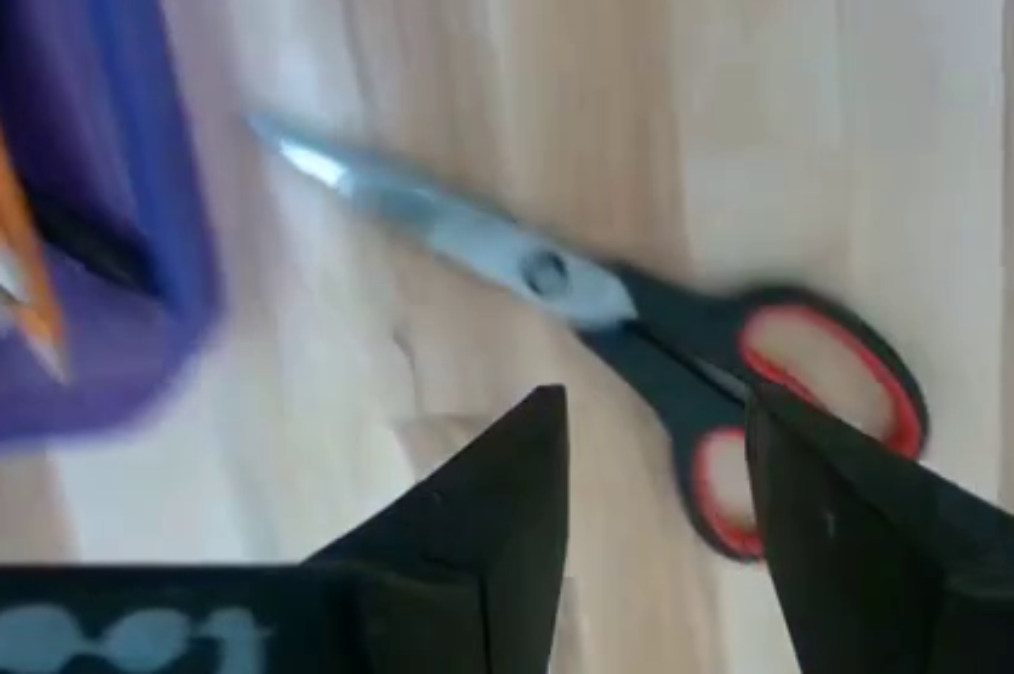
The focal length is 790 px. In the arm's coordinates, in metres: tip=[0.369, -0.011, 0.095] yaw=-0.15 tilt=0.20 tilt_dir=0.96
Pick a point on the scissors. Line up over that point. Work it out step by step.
Scissors: at (673, 335)
Going straight down, the gripper lands at: (602, 298)
Error right in the image ≈ 0.018 m
Error up in the image ≈ -0.011 m
Image right, in the arm's axes = (cos(yaw), sin(yaw)) = (cos(-0.15), sin(-0.15)) = (0.989, -0.149)
Image up, in the arm's axes = (-sin(yaw), cos(yaw)) = (0.149, 0.989)
Move = error right * image right + error up * image up = 0.018 * (0.989, -0.149) + (-0.011) * (0.149, 0.989) = (0.016, -0.014) m
Goal = tip + move = (0.369, -0.011) + (0.016, -0.014) = (0.385, -0.025) m
Length of the move = sqrt(0.016^2 + (-0.014)^2) = 0.021 m
Lined up to begin with (within 0.02 m)? 0.021 >= 0.02, so no
